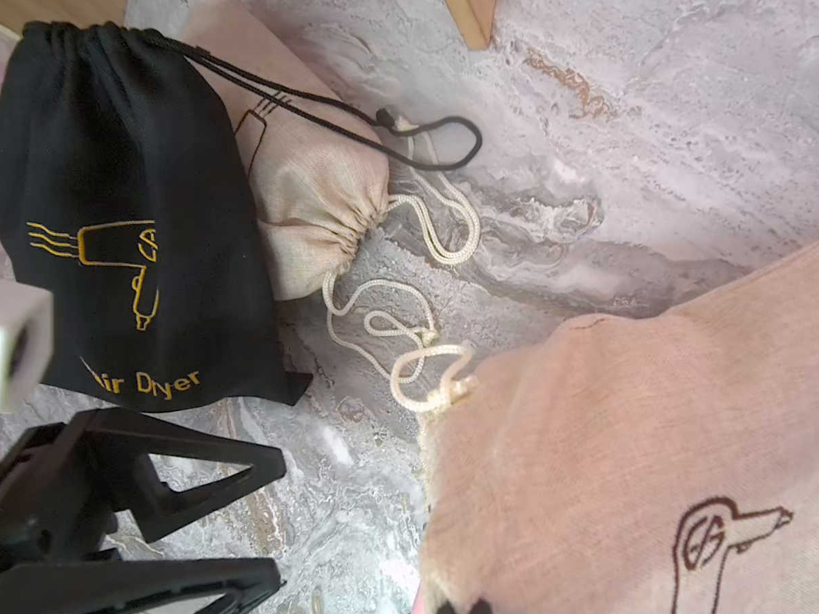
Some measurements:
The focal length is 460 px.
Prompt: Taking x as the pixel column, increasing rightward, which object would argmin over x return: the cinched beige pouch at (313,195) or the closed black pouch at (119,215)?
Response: the closed black pouch

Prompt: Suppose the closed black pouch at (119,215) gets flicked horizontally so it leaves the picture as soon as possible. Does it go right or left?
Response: left

